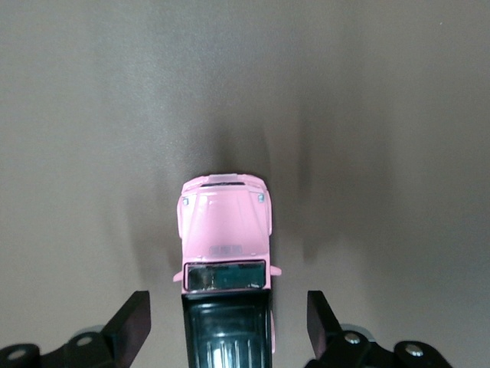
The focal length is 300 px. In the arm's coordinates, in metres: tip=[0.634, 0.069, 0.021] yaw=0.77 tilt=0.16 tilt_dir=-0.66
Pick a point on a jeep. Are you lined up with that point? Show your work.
Jeep: at (226, 231)
Where the gripper would land: (228, 299)
Offset right in the picture ≈ 0.001 m
Offset up in the picture ≈ 0.047 m
Picture right, in the arm's axes = (cos(yaw), sin(yaw)) = (cos(0.77), sin(0.77)) = (0.718, 0.696)
Picture up, in the arm's axes = (-sin(yaw), cos(yaw)) = (-0.696, 0.718)
Move = offset right × picture right + offset up × picture up = 0.001 × (0.718, 0.696) + 0.047 × (-0.696, 0.718) = (-0.032, 0.034) m
Goal = tip + move = (0.634, 0.069) + (-0.032, 0.034) = (0.602, 0.103) m
Distance to move = √((-0.032)² + 0.034²) = 0.047 m
Lined up (within 0.02 m)? 0.047 ≥ 0.02, so no
